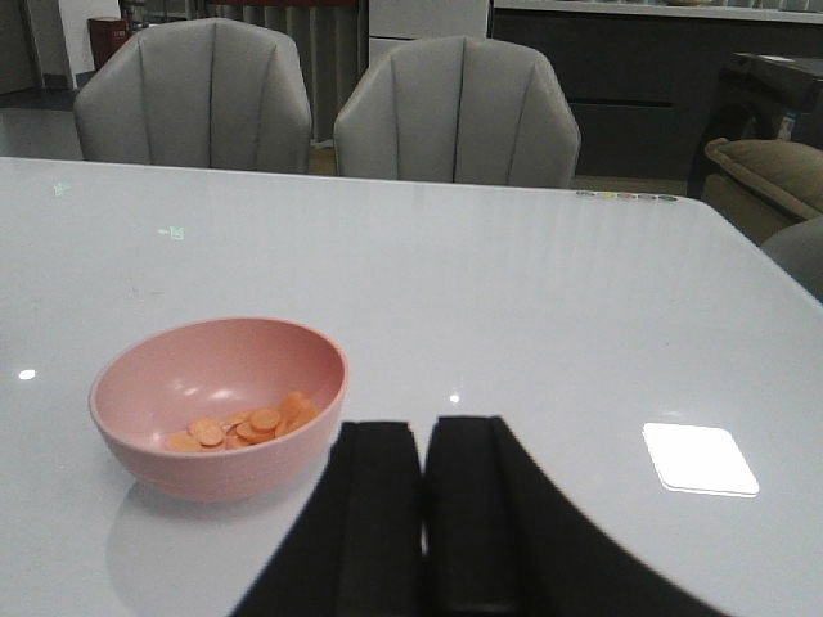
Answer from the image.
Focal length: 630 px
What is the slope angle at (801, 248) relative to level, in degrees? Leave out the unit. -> 52
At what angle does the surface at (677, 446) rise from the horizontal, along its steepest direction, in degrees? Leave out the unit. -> 1
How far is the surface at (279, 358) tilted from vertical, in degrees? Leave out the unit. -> 24
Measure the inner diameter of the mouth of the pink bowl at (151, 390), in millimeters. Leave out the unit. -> 133
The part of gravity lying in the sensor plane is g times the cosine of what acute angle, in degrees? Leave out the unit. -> 28
